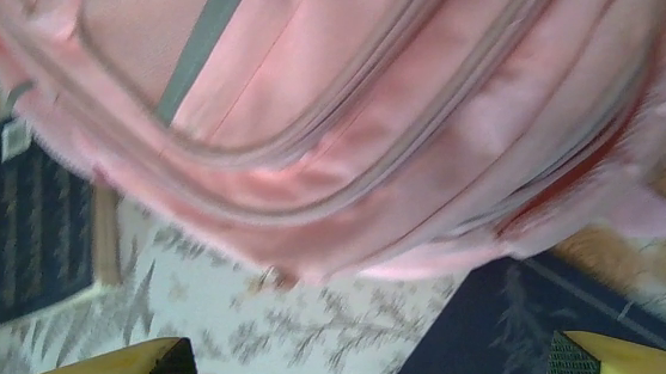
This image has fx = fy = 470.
**If this image were displayed mirrored, would the barcode show up on the left or right half?**
right

**Gripper shoves the barcode sideways, camera view: which way does it go, left or right?**
left

